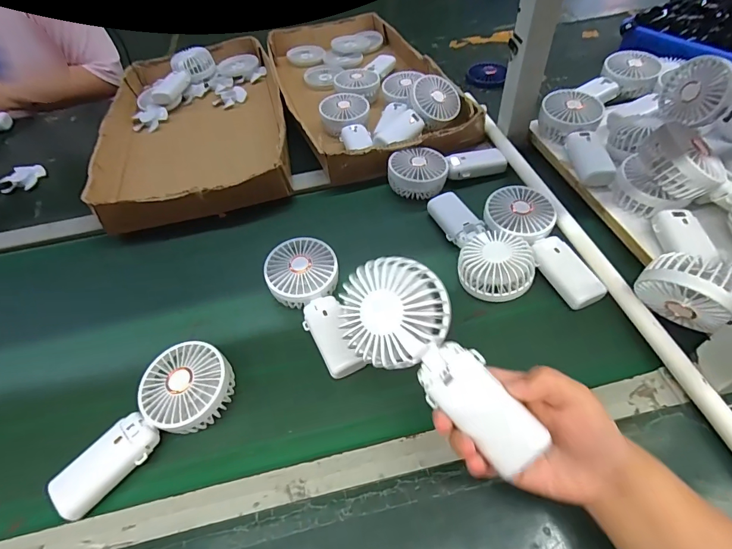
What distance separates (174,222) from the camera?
58.7 cm

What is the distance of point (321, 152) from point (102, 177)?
354mm

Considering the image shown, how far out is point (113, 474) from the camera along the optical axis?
37.2 cm

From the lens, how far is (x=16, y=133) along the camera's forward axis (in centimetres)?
80.6

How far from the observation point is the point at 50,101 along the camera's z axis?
0.89m

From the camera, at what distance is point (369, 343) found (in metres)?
0.31

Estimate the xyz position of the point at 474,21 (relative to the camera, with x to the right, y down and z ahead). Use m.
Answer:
(0.626, -1.468, 2.343)

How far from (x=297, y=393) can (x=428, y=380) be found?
18.3 cm

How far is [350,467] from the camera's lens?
14.97 inches

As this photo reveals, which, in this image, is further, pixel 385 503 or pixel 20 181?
pixel 20 181

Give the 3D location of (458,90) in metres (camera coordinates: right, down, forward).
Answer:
(0.156, -0.310, 0.683)

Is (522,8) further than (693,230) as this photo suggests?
Yes

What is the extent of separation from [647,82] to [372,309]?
66.3 centimetres

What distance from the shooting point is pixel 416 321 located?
30.3 cm

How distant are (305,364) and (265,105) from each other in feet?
1.88

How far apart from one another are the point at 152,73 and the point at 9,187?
370mm

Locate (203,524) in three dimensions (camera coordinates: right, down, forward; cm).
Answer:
(-14.2, 21.9, 35.4)

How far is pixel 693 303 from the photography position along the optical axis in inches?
14.86

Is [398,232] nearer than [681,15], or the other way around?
[398,232]

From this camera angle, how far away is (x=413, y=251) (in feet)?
1.91

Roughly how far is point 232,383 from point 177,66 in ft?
2.34

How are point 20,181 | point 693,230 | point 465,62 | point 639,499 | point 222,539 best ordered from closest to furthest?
point 639,499 → point 222,539 → point 693,230 → point 20,181 → point 465,62

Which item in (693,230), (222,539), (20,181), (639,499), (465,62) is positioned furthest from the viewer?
(465,62)
